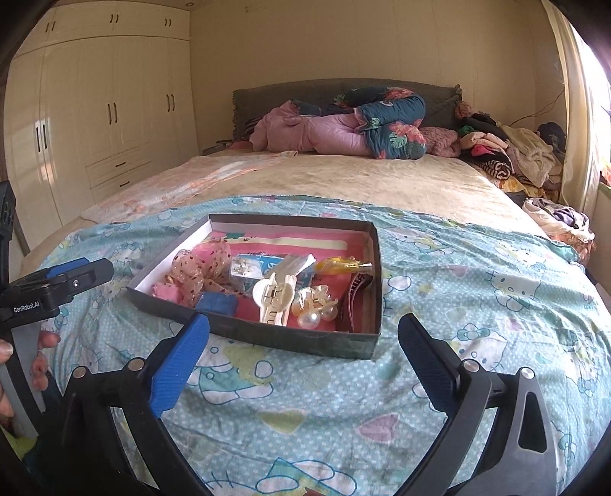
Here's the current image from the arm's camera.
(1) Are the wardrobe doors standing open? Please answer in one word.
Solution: No
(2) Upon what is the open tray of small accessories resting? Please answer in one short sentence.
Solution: The tray is resting on the patterned blue sheet on the bed.
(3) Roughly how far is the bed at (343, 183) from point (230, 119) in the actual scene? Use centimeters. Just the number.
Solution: 230.3
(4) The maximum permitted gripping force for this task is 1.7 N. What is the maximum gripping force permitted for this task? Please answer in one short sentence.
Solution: The maximum permitted gripping force is 1.7 N.
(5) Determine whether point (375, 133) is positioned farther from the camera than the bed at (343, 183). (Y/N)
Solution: Y
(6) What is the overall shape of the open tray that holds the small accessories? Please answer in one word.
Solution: Rectangular
